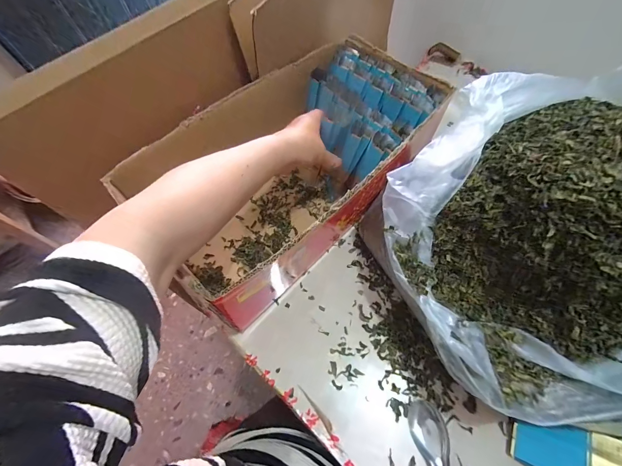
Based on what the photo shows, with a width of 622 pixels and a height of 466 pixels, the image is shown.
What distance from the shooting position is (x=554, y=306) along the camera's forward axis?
0.981 ft

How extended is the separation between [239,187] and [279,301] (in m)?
0.193

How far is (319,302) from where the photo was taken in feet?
1.341

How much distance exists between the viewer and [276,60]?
44.1cm

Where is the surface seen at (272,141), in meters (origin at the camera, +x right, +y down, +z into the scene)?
(-0.042, -0.100, 0.314)

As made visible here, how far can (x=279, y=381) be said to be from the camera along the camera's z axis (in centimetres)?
35.8

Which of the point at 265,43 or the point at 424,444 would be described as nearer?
the point at 424,444

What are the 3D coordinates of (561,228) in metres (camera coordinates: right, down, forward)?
(0.222, -0.004, 0.255)

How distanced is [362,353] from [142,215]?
0.301 m

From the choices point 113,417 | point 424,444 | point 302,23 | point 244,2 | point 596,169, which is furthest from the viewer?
point 302,23

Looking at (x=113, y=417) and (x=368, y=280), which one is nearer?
(x=113, y=417)

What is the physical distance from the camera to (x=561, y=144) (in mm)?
271

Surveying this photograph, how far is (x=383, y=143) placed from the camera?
0.416 metres

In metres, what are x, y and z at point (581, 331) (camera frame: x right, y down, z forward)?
(0.266, 0.097, 0.282)

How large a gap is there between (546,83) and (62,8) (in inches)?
61.05

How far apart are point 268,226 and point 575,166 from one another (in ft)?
1.241

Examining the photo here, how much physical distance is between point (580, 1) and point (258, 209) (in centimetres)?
104.6

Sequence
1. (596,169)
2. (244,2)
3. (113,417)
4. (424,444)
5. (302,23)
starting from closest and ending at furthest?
(113,417) → (596,169) → (424,444) → (244,2) → (302,23)

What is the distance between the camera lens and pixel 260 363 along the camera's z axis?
0.371 metres

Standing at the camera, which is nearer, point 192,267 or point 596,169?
point 596,169

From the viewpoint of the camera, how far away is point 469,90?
32.3 centimetres

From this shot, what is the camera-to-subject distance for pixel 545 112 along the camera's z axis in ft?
1.083

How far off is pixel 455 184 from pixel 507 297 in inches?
5.62
